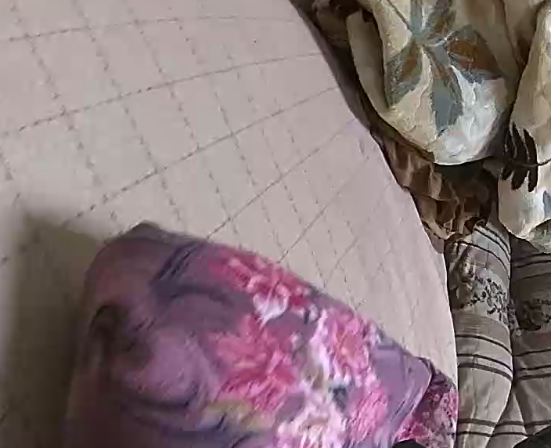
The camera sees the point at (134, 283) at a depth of 10.2 cm.
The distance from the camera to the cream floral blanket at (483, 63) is 44.8 cm.
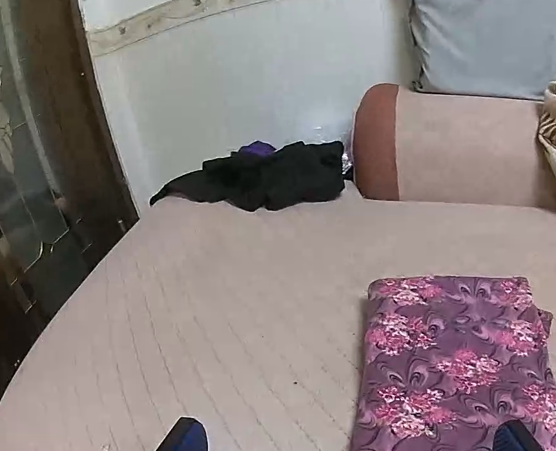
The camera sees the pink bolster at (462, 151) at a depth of 79.6 cm.
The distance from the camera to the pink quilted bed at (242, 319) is 57.4 cm.
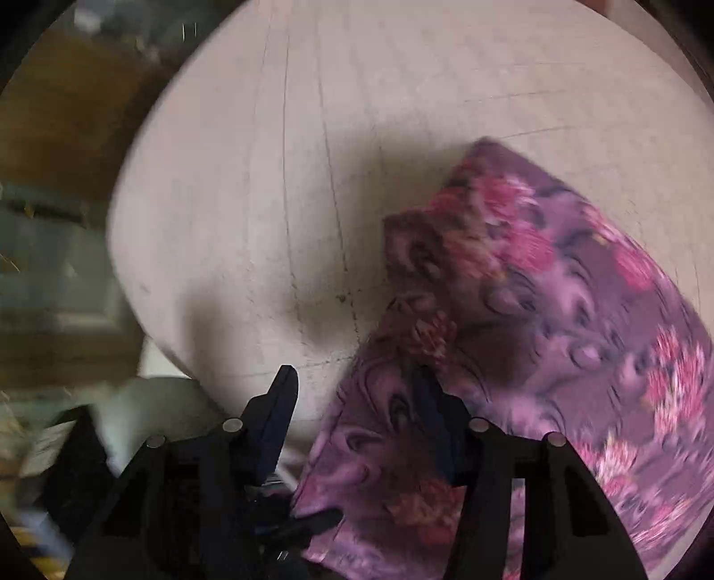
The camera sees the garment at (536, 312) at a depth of 9.9 cm.
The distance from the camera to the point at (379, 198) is 15.2 cm.
